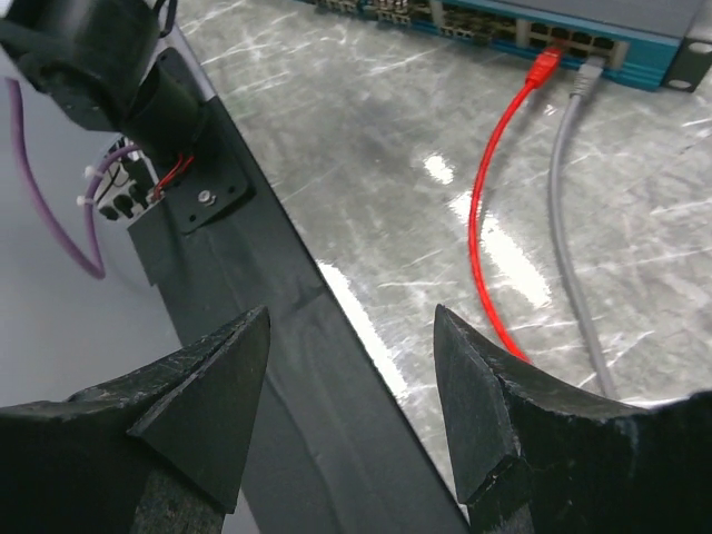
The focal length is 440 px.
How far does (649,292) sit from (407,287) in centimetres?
14.4

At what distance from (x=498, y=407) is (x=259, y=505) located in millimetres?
262

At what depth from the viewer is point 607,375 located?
24.7 cm

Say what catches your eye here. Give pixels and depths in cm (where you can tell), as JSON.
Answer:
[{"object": "switch port", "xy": [546, 49], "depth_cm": 29.4}, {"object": "grey cable", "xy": [555, 189]}, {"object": "glossy table", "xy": [367, 122], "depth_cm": 34.5}]

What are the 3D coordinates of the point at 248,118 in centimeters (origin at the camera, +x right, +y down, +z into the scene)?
(-10.2, -12.8, 38.3)

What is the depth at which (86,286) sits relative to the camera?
0.374 meters

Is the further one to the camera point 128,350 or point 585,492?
point 128,350

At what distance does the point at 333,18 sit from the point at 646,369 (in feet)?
1.197

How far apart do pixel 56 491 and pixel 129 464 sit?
0.42 inches

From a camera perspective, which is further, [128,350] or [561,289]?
[128,350]

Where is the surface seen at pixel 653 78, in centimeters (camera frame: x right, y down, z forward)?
(18.4, -11.9, 27.6)

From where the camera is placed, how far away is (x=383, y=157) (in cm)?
33.2

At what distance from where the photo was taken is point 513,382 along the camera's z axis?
83 mm

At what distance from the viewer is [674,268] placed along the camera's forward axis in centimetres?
25.4

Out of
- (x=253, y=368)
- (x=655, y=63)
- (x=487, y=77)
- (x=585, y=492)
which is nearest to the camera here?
(x=585, y=492)

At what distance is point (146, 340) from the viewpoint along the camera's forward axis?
34.0 centimetres

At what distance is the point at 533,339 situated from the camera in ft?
0.871

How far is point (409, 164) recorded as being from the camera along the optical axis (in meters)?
0.324
